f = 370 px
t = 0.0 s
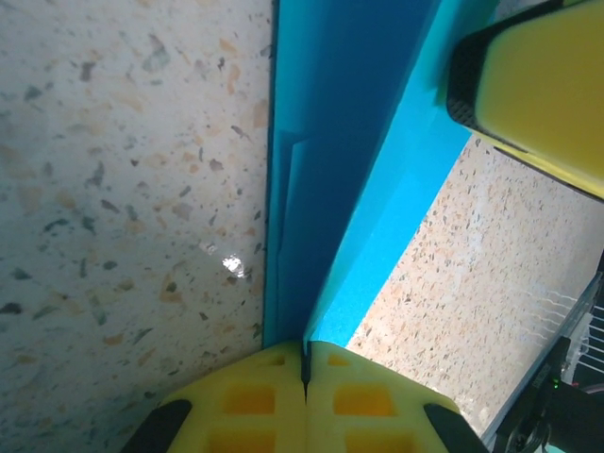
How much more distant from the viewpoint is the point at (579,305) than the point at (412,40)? 42.4 centimeters
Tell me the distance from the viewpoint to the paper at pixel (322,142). 7.4 centimeters
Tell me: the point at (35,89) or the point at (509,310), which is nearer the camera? the point at (35,89)
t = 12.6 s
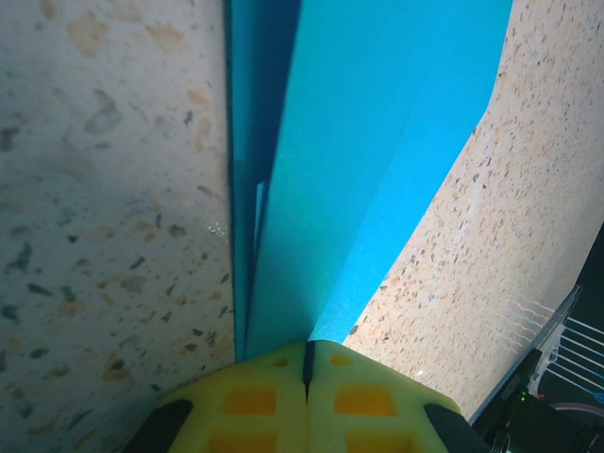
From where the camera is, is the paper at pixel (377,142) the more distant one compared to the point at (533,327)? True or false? false
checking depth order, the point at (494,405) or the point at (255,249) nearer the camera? the point at (255,249)
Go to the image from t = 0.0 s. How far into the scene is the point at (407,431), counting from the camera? 5.6 centimeters
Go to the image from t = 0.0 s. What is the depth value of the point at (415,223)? 11.9 centimeters
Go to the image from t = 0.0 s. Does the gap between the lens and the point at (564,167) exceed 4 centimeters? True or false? true
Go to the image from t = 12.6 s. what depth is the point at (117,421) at 6.2 centimeters
